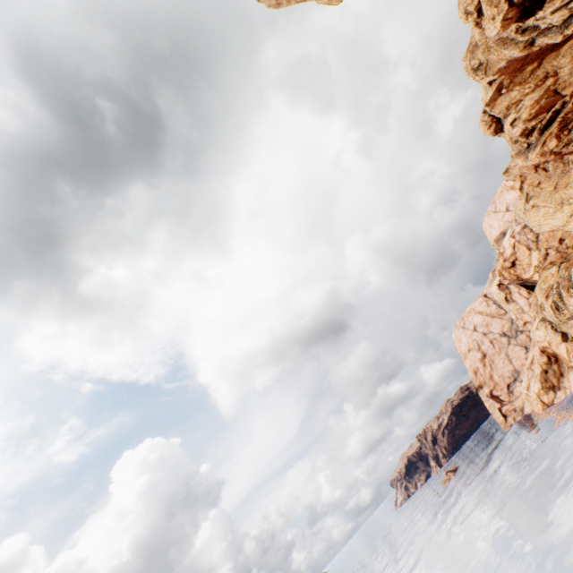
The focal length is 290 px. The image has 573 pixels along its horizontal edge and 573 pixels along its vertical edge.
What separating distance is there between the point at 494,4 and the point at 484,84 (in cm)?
1445

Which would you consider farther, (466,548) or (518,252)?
(518,252)

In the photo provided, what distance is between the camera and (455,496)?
2734 inches

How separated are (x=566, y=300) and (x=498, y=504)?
33256 mm

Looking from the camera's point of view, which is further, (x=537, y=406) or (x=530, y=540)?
(x=537, y=406)

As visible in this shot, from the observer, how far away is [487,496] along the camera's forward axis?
49.7 m

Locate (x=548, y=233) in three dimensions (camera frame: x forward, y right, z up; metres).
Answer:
(58.44, 53.42, 10.87)

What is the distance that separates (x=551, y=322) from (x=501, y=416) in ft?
138

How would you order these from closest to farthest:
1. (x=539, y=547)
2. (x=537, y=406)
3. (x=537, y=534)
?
1. (x=539, y=547)
2. (x=537, y=534)
3. (x=537, y=406)

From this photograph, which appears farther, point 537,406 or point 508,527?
point 537,406

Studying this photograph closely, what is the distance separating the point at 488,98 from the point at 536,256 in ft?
138

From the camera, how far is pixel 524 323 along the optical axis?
2773 inches

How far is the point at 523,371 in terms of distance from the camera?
79.9 m

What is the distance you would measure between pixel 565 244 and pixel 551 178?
1599 centimetres

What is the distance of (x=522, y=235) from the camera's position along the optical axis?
207 feet

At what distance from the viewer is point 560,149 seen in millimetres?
37125

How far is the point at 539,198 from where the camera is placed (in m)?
46.1

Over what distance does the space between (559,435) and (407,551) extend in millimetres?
48810

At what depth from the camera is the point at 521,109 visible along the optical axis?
115ft

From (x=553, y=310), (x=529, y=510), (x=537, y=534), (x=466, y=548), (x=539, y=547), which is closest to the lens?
(x=539, y=547)

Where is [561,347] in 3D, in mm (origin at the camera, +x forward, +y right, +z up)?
(56875, 54653, -12175)

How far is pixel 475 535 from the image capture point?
4150 centimetres

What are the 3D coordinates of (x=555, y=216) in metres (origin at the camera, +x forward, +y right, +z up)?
(45.78, 42.99, 11.23)
